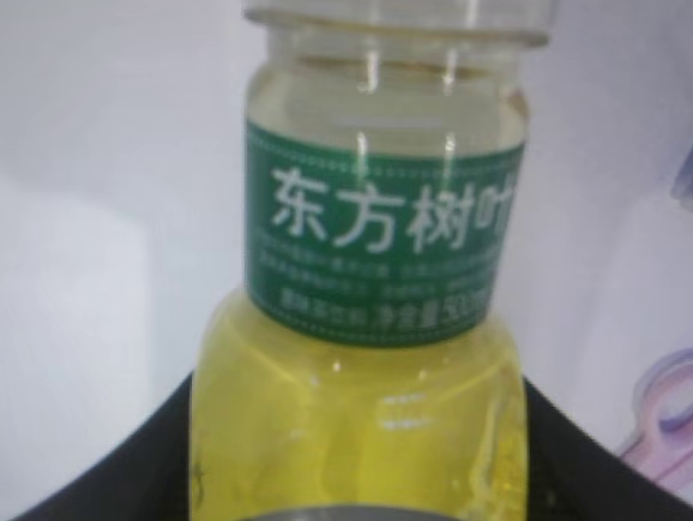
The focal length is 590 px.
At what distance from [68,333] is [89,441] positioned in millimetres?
44

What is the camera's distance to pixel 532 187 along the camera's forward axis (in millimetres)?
156

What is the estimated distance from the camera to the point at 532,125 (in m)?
0.149

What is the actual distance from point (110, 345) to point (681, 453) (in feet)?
0.614

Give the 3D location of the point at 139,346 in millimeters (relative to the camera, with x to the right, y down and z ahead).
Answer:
(-64, 27, 184)

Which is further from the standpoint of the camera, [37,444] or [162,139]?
[37,444]

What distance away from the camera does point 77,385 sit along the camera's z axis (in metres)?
0.192

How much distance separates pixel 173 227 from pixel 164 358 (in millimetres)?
46

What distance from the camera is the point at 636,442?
19.7cm

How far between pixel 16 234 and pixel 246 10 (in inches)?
3.58

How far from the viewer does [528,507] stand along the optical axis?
0.090m

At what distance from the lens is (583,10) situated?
13.6 centimetres

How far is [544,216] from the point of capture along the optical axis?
0.526ft

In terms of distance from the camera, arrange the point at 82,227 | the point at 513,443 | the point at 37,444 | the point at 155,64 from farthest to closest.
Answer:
the point at 37,444 → the point at 82,227 → the point at 155,64 → the point at 513,443

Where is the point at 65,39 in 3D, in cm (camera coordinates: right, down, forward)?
(-6.7, -5.3, 14.1)

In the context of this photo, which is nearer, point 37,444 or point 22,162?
point 22,162

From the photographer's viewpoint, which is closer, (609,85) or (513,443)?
(513,443)

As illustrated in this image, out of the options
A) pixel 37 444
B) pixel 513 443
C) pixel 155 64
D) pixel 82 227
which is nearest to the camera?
pixel 513 443

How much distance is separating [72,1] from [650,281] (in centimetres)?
16.7

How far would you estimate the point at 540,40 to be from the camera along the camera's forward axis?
0.139m

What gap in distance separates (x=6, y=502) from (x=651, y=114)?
0.245m

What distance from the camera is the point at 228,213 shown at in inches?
6.37

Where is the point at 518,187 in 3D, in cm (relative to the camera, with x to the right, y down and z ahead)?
(4.6, -1.9, 15.6)
